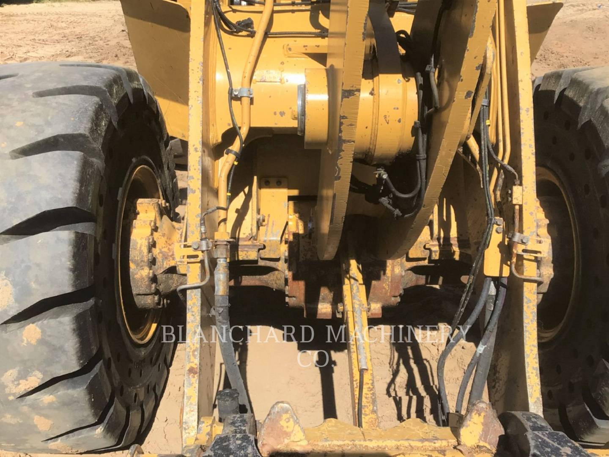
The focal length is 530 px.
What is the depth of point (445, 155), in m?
1.340
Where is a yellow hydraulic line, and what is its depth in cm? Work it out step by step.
Location: (500, 97)
Edge pixels: (493, 194), (500, 0)
Apparent size = √((500 - 493)² + (194 - 0)²) = 194 px
Real size ≈ 60.8 cm
Depth = focal length · real size / apparent size = 530 · 60.8 / 194 = 166.1 cm
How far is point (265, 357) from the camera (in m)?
2.398
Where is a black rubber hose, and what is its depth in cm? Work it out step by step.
Location: (454, 343)
Edge pixels: (443, 418), (486, 278)
Apparent size = √((486 - 443)² + (418 - 278)²) = 146 px
Real size ≈ 44.3 cm
Depth = focal length · real size / apparent size = 530 · 44.3 / 146 = 160.8 cm
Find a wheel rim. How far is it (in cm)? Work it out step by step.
Location: (127, 214)
Edge pixels: (134, 164), (134, 341)
Apparent size = 341 - 164 = 177 px
Real size ≈ 63.7 cm
Depth = focal length · real size / apparent size = 530 · 63.7 / 177 = 190.7 cm
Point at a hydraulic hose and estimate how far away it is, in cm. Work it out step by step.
Location: (226, 332)
Edge pixels: (218, 260), (248, 412)
Apparent size = √((248 - 218)² + (412 - 260)²) = 155 px
Real size ≈ 46.0 cm
Depth = focal length · real size / apparent size = 530 · 46.0 / 155 = 157.3 cm
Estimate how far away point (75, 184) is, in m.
1.436
